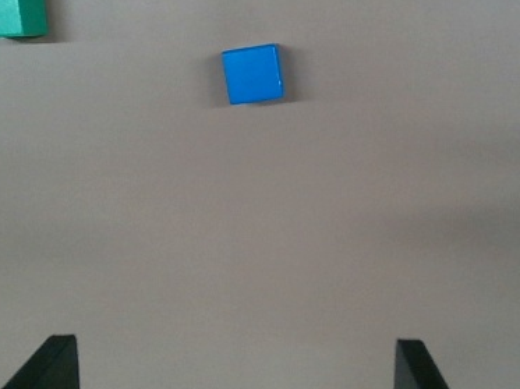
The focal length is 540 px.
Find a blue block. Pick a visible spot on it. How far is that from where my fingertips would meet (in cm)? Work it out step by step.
Where the fingertips would meet: at (242, 352), depth ≈ 16.4 cm
Blue block: at (254, 80), depth ≈ 50.4 cm
Forward = object depth − fingertip depth = 50.4 − 16.4 = 34.0 cm
Right of the fingertips ≈ -1.1 cm
Down from the fingertips ≈ -13.0 cm
Total distance = √(forward² + right² + down²) = √(34.0² + (-1.1)² + (-13.0)²) = 36.4 cm
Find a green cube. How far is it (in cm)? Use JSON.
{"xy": [3, 7], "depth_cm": 49.0}
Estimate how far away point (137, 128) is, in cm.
56.3
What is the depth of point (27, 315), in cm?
61.9
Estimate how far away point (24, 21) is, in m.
0.498
